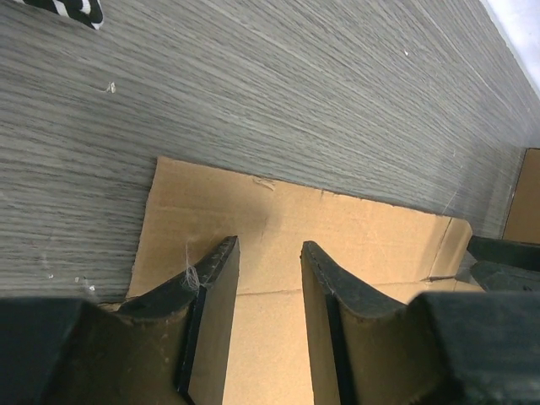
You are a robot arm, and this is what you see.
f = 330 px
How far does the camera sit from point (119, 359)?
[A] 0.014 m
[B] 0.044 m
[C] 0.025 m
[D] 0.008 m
[B] 0.044 m
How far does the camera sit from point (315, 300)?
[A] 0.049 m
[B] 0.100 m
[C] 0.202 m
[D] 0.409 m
[B] 0.100 m
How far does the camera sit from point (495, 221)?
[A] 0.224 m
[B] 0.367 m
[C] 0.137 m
[B] 0.367 m
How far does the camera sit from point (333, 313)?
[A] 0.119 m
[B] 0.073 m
[B] 0.073 m
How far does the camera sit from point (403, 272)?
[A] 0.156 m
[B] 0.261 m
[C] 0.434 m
[B] 0.261 m
